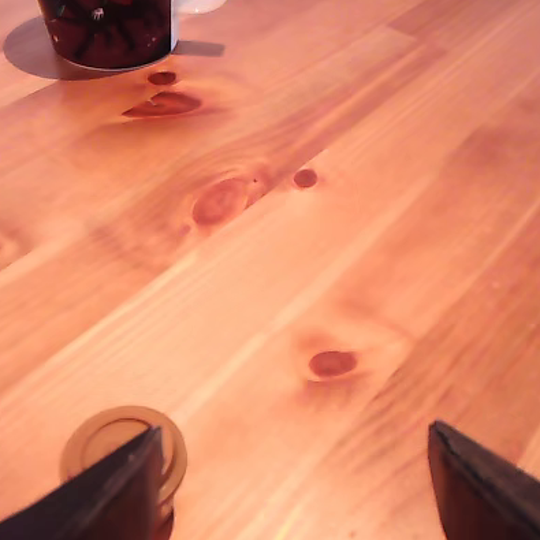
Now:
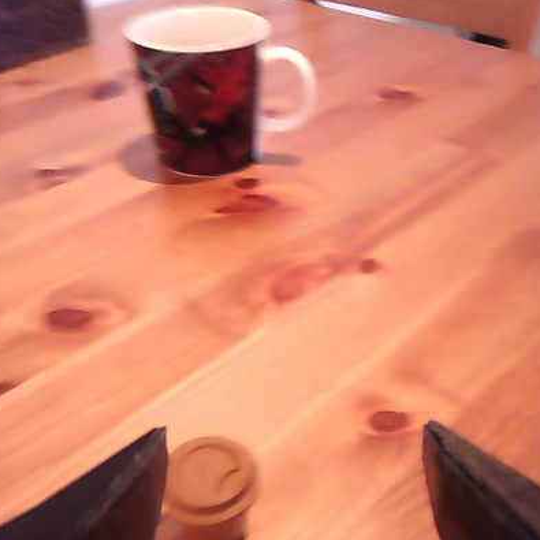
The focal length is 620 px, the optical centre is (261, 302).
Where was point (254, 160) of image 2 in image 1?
[171, 50]
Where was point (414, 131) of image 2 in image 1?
[353, 15]
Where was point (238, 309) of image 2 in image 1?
[156, 236]
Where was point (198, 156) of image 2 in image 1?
[101, 45]
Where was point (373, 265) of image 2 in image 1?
[311, 178]
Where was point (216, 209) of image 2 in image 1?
[126, 112]
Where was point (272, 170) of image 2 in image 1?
[192, 61]
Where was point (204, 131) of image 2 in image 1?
[102, 13]
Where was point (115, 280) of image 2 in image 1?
[6, 204]
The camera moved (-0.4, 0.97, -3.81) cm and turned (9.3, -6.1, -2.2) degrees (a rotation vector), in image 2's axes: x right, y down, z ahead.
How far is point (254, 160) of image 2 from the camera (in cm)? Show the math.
Same point in image 1: (171, 50)
Lens distortion: small
With the camera's turn undone = (171, 50) rotated by (-9.3, 6.1, 2.2) degrees = (248, 161)
Disparity in x = 248 - 254 = -6 px, too small to triangulate
Depth ≈ 40.4 cm
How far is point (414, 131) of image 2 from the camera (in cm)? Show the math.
Same point in image 1: (353, 15)
Lens distortion: small
With the camera's turn undone = (353, 15) rotated by (-9.3, 6.1, 2.2) degrees = (423, 130)
Disparity in x = 423 - 414 = 9 px, too small to triangulate
Depth ≈ 43.7 cm
